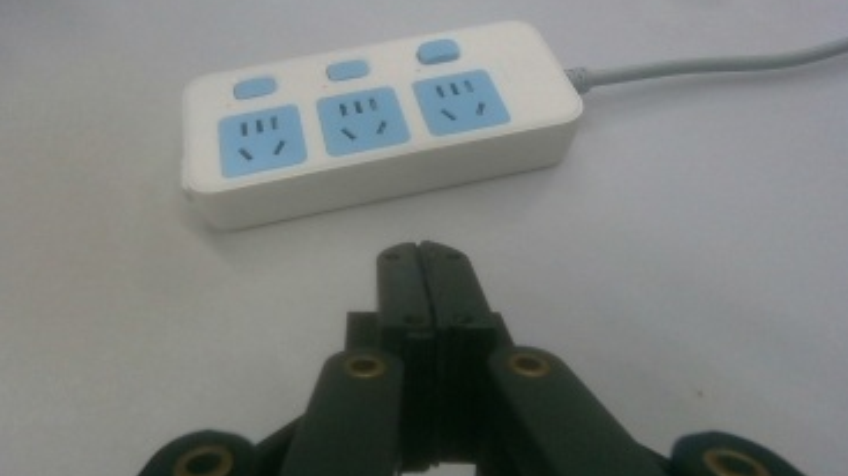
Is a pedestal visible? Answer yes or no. no
At which pixel can you see a power strip, and how far away, in centimeters? (x=377, y=121), 21cm
